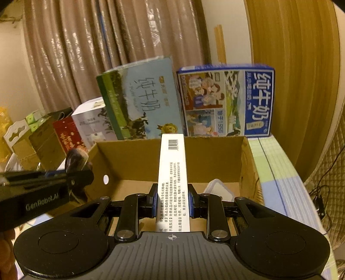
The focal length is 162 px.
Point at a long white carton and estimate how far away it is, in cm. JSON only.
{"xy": [172, 172], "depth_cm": 13.4}
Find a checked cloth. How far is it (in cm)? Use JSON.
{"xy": [278, 164], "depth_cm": 35.5}
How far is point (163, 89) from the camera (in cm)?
37.8
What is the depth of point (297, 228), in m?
0.048
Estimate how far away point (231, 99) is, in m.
0.405
